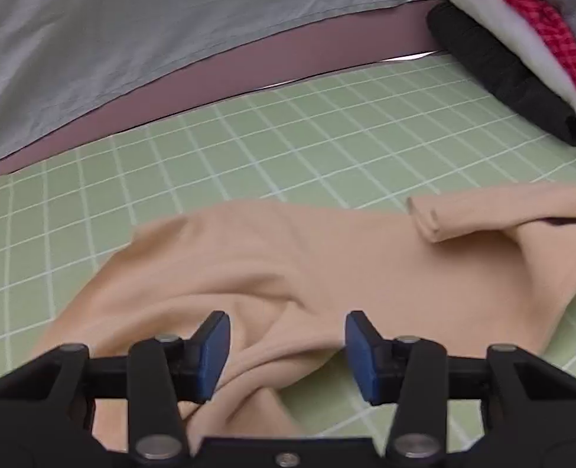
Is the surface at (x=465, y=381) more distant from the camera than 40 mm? yep
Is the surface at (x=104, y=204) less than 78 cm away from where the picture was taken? yep
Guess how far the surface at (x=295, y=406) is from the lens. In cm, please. It's roughly 21.6 cm from the lens.
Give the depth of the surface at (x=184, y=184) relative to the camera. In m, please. Roughly 0.368 m from the viewpoint.
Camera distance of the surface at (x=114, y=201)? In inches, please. Its depth is about 14.0 in.
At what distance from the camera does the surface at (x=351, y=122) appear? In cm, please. The surface at (x=351, y=122) sits about 42.8 cm away.
